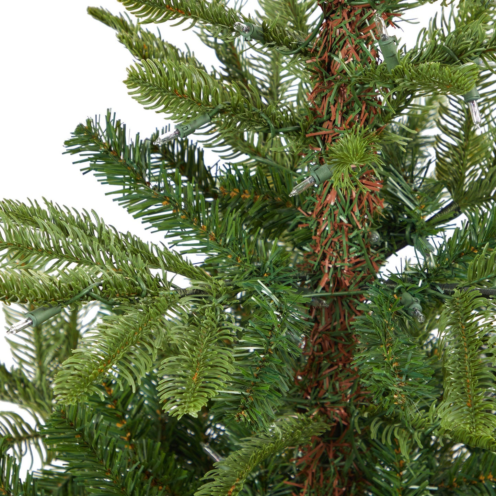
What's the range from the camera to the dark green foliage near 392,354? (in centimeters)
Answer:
60 centimeters.
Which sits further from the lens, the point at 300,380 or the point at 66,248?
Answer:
The point at 300,380.
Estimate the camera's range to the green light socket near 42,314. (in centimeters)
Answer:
56 centimeters.
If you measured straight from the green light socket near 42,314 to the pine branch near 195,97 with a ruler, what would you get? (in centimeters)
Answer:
19 centimeters.
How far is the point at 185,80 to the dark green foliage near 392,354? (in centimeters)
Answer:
24 centimeters.
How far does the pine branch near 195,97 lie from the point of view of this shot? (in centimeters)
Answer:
62 centimeters.
